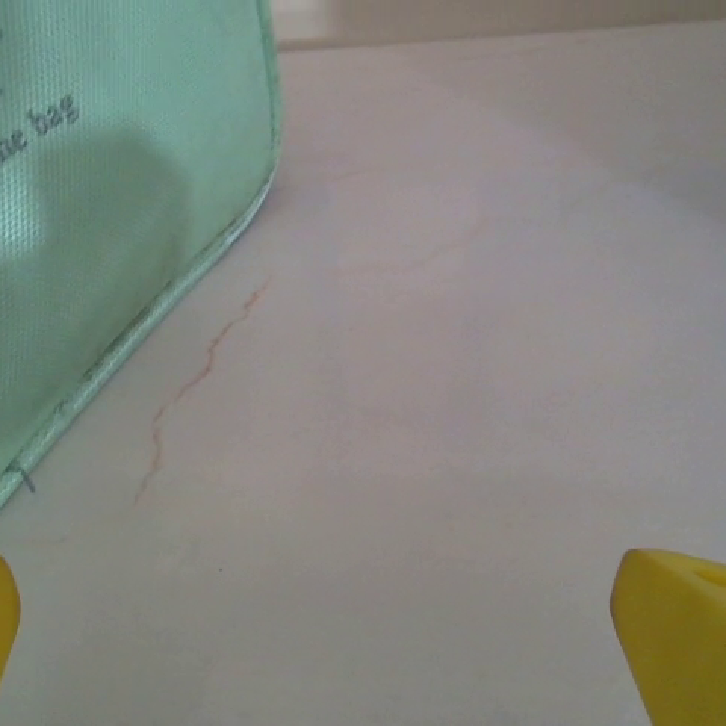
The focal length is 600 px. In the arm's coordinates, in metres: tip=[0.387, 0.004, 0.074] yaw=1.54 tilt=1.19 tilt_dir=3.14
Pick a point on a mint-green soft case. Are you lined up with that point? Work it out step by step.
Mint-green soft case: pixel (12, 257)
Where the gripper would land if lowered straight down: (332, 689)
Error right in the image ≈ -0.074 m
Error up in the image ≈ 0.084 m
Image right, in the arm's axes = (cos(yaw), sin(yaw)) = (cos(1.54), sin(1.54)) = (0.031, 1.000)
Image up, in the arm's axes = (-sin(yaw), cos(yaw)) = (-1.000, 0.031)
Move = error right × image right + error up × image up = -0.074 × (0.031, 1.000) + 0.084 × (-1.000, 0.031) = (-0.086, -0.071) m
Goal = tip + move = (0.387, 0.004) + (-0.086, -0.071) = (0.301, -0.067) m
Length of the move = √((-0.086)² + (-0.071)²) = 0.112 m
Lined up (within 0.02 m)? 0.112 ≥ 0.02, so no
